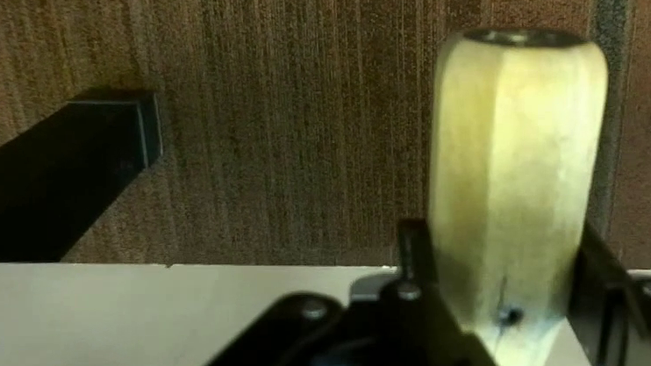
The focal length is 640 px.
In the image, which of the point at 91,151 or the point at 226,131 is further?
the point at 226,131

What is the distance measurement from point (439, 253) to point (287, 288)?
0.981ft

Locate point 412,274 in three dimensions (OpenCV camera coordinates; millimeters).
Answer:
(18, 19, 134)

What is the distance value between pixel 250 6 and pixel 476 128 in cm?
89.4

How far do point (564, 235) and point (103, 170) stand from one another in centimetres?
80.9

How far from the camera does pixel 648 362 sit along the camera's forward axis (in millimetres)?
98

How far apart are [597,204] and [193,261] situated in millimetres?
709

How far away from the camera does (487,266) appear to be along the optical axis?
13.8 cm

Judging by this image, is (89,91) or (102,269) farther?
(89,91)

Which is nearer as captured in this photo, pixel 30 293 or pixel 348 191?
pixel 30 293

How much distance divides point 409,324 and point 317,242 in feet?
3.340

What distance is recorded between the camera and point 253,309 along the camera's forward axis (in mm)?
415

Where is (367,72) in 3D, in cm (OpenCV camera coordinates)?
(6.6, -17.2, 100.2)

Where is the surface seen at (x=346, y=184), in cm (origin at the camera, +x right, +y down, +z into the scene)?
(3.5, 0.3, 108.0)

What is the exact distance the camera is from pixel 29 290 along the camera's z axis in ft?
1.455

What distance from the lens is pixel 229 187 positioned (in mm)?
1096

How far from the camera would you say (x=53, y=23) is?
3.311 feet

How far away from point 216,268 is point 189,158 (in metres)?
0.639

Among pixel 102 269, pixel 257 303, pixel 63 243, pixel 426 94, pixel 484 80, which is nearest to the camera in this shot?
pixel 484 80

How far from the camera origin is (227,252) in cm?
114.8

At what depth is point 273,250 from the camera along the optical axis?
114.0 cm

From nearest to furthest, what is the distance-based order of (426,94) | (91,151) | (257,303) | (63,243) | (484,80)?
(484,80)
(257,303)
(63,243)
(91,151)
(426,94)

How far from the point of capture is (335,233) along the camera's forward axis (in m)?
1.119
